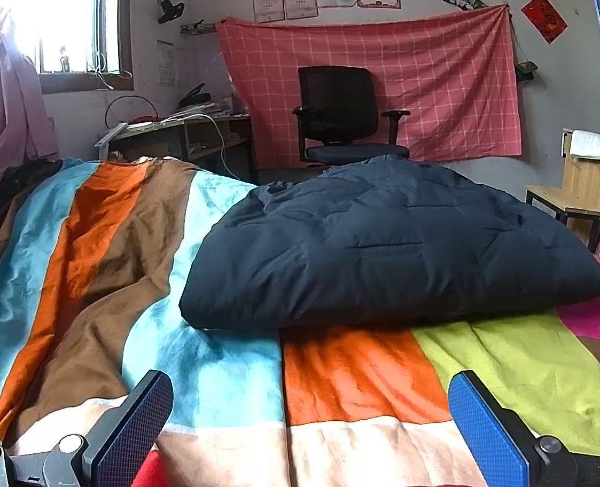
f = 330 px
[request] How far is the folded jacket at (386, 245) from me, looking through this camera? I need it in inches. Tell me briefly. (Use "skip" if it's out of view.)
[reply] The folded jacket at (386, 245) sits about 13.7 inches away.
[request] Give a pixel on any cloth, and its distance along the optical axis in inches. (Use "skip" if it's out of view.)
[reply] (413, 80), 70.1 inches
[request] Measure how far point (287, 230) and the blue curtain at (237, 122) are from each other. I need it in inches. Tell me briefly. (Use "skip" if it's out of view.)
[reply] skip
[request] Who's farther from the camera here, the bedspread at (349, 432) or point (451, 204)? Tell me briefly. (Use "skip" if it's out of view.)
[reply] Point (451, 204) is the farther one.
